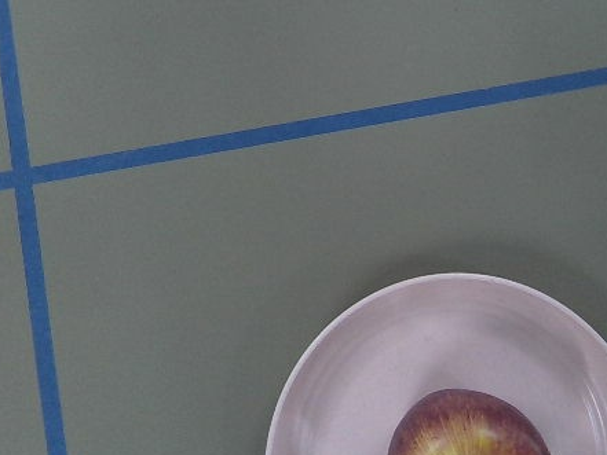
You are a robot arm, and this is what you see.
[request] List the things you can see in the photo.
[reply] Apple, pink dish, blue lines, grey surface
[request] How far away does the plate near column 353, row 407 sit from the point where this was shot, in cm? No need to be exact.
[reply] 35 cm.
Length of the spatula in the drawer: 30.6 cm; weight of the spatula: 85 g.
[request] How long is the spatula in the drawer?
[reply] 30.6 cm
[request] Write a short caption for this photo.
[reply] An apple in a pink dish
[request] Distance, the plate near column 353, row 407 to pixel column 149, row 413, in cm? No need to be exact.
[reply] 11 cm.
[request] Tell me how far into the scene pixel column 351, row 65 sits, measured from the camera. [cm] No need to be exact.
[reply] 37 cm.
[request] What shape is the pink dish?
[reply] Round
